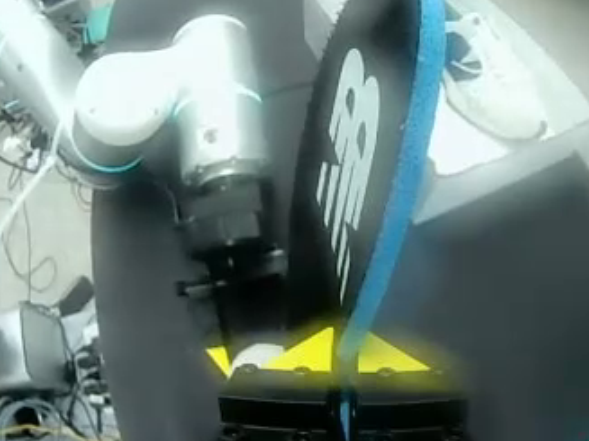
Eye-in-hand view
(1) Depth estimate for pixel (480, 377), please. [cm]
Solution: 34.5 centimetres
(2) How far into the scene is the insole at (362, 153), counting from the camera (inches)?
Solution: 3.6 inches
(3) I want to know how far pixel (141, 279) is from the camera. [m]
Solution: 0.423 metres
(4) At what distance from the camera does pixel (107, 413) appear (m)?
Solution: 0.916 metres
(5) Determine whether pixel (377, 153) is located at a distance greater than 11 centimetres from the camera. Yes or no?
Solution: no
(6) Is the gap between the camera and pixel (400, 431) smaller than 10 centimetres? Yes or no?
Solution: yes
